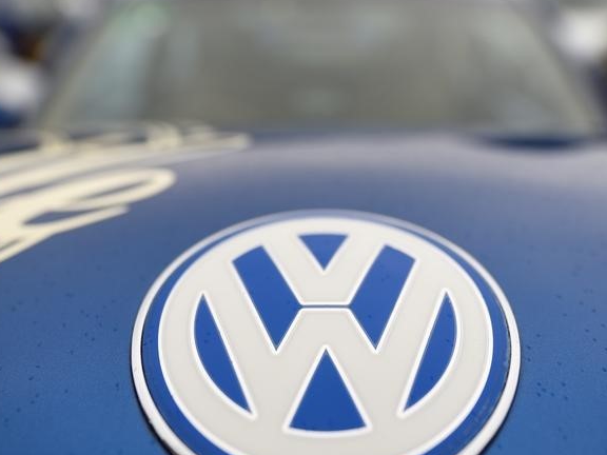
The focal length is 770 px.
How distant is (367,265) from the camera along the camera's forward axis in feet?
3.40

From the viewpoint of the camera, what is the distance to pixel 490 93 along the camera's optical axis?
219cm

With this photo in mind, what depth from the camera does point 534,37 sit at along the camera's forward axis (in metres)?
2.25

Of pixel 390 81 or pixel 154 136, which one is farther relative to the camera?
pixel 390 81

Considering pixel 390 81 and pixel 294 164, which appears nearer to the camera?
pixel 294 164

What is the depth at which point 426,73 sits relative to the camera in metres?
2.19

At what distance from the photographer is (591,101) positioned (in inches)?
81.7

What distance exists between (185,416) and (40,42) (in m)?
8.70

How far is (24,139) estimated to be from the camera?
1.74 m

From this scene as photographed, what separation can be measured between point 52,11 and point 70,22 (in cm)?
863

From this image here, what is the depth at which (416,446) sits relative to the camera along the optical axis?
2.64 ft

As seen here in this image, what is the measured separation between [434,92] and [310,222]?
1.13 metres

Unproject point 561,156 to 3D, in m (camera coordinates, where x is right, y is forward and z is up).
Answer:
(0.50, 1.49, 0.14)

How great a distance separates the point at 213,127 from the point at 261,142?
250 millimetres

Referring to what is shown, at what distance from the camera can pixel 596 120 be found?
1.99 metres

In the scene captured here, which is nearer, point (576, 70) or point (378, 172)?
point (378, 172)

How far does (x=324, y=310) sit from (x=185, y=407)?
0.21m

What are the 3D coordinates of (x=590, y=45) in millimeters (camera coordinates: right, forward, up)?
(2150, 5704, 1361)

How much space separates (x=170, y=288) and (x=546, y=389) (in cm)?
49

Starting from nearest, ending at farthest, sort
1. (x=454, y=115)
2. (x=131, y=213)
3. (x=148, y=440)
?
(x=148, y=440) → (x=131, y=213) → (x=454, y=115)

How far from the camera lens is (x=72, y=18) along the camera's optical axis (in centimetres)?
254

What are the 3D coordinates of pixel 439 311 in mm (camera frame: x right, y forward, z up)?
(173, 967, -106)

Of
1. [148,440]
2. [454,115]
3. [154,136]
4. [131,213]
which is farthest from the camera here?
[454,115]
